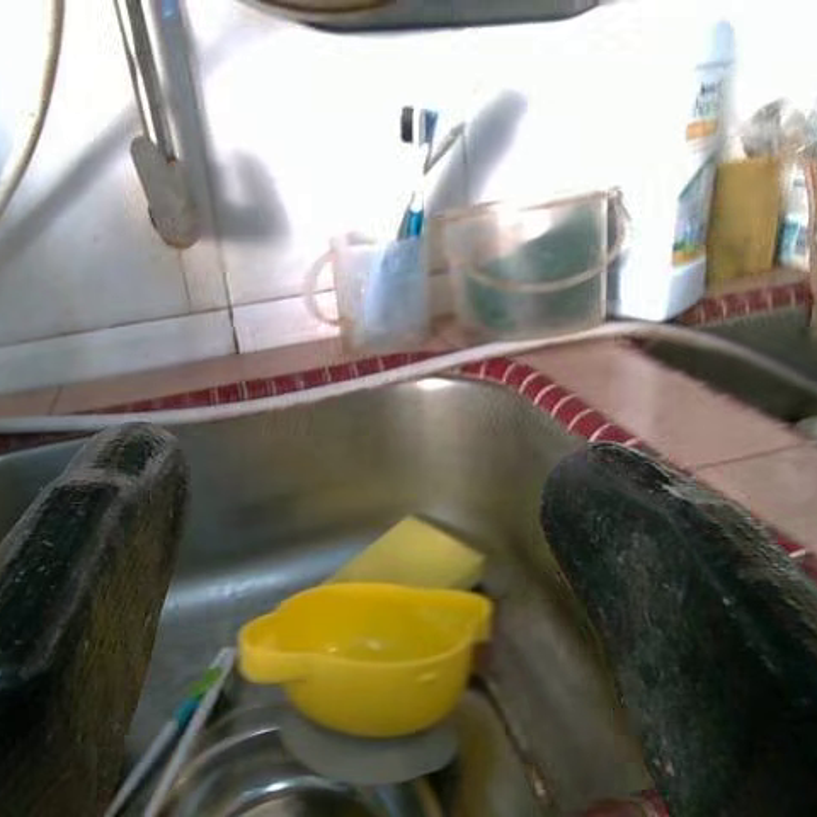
In standard image pixel coordinates, would the check x(the white bottle near (657, 281)) > x(the yellow cup near (385, 668)) pass? Format: JSON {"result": "yes"}
Of the yellow cup near (385, 668) and the white bottle near (657, 281), how many sit further right in the photo than the white bottle near (657, 281): one or none? Format: JSON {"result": "none"}
Rejecting the object shown lower in the frame, which of the white bottle near (657, 281) or the yellow cup near (385, 668) would be chosen? Format: JSON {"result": "the white bottle"}
